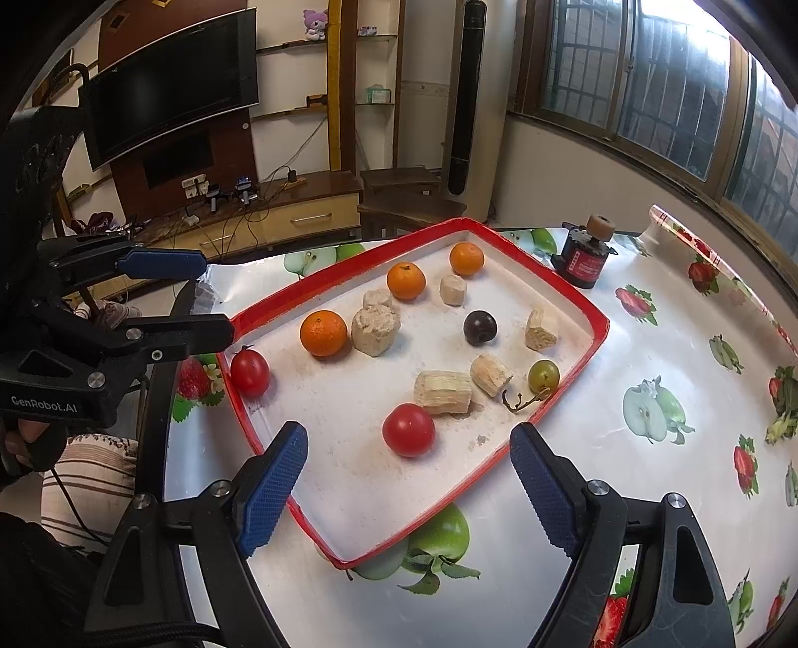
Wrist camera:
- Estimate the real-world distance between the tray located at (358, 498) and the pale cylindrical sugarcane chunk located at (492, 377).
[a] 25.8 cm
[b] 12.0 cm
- b
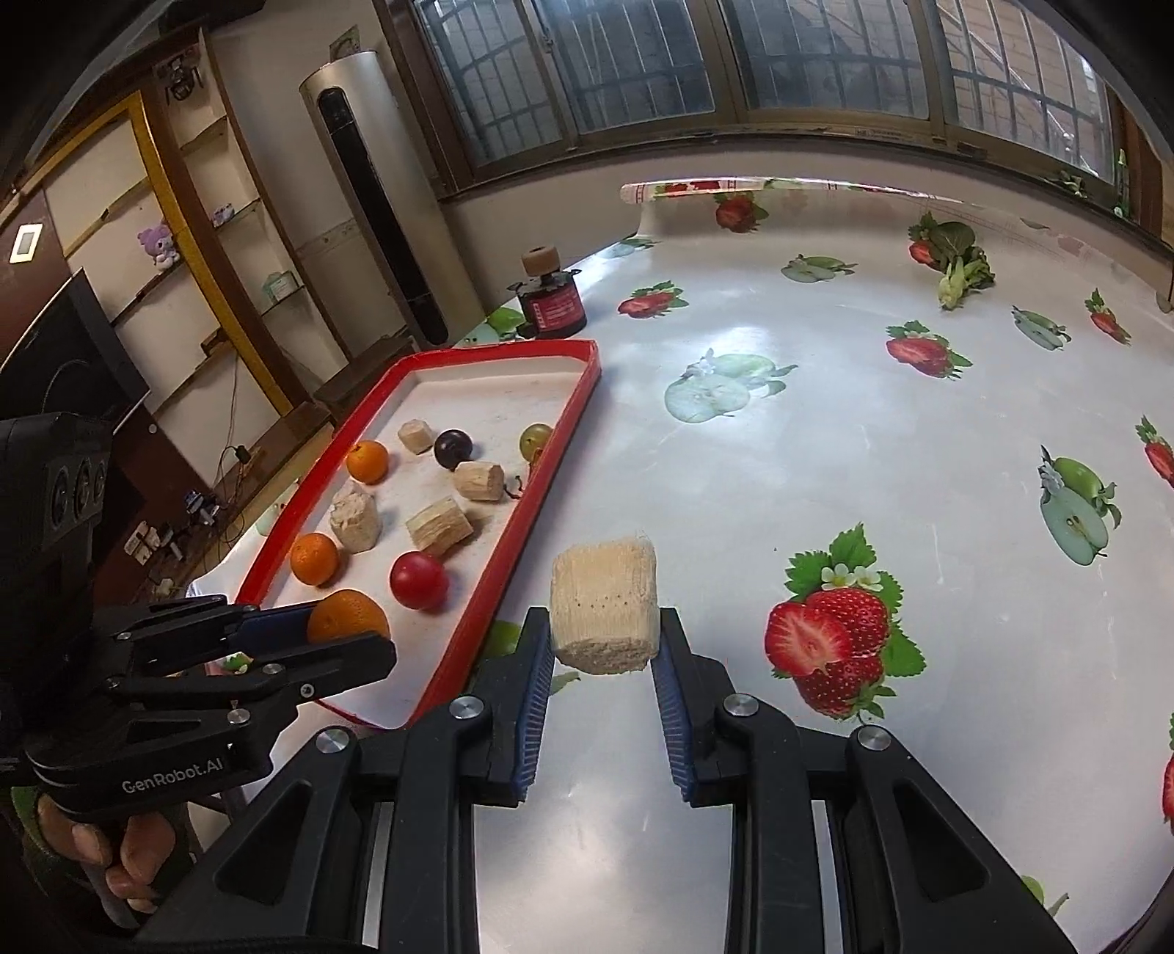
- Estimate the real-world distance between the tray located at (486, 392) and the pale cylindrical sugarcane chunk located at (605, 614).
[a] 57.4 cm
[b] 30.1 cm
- b
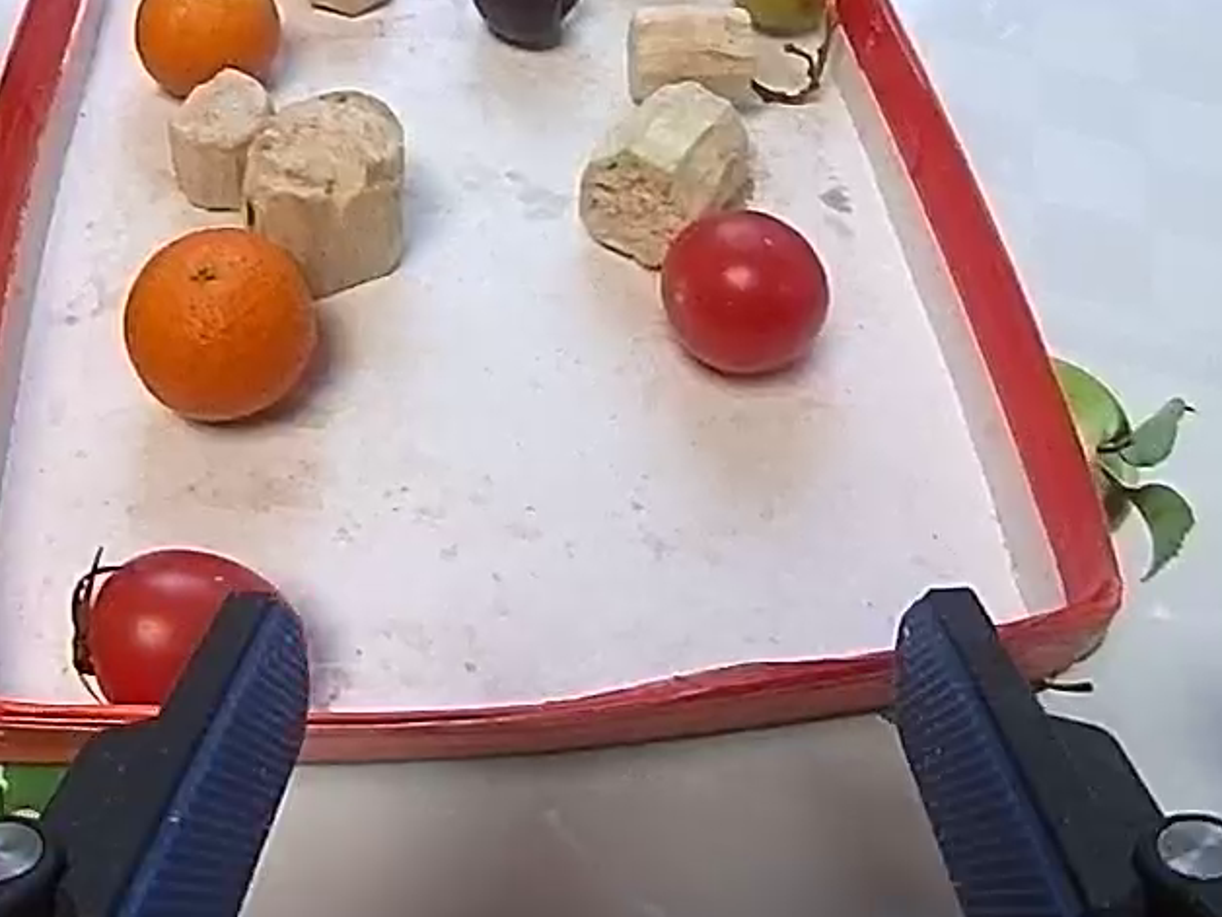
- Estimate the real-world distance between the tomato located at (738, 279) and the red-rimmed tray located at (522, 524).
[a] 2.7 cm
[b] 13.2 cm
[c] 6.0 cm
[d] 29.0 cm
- c
